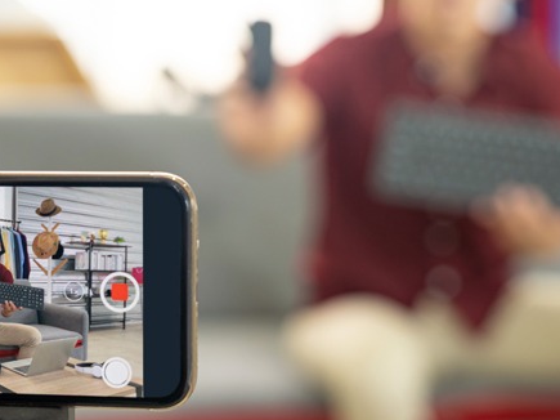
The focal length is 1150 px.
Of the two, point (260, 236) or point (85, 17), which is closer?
point (260, 236)

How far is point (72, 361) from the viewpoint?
0.26 metres

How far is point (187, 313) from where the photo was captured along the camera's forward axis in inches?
10.4

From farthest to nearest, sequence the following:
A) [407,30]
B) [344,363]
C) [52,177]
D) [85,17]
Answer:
1. [85,17]
2. [407,30]
3. [344,363]
4. [52,177]

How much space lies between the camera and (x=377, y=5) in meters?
1.93

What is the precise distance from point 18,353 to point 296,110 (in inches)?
46.0

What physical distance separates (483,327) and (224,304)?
336 millimetres

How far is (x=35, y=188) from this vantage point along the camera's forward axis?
0.25m

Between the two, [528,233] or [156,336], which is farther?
[528,233]

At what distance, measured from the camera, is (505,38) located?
1548 mm

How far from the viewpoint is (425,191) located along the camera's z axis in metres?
1.34

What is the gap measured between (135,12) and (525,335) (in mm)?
965

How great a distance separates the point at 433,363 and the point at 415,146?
0.27 m

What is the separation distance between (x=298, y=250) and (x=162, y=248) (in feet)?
4.32

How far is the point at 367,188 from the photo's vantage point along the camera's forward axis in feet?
4.92

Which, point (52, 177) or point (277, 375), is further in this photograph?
point (277, 375)

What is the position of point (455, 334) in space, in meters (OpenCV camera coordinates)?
(0.22, 0.15, 1.45)

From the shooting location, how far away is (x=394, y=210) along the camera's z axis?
58.4 inches

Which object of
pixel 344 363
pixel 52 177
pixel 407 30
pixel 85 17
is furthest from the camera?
pixel 85 17

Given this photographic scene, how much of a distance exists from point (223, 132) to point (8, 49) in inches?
16.5

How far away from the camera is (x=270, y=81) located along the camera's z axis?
0.98 metres

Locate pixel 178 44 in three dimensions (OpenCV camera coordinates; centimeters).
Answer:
(-19, -30, 208)

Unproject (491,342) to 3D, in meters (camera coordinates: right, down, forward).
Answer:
(0.26, 0.16, 1.45)
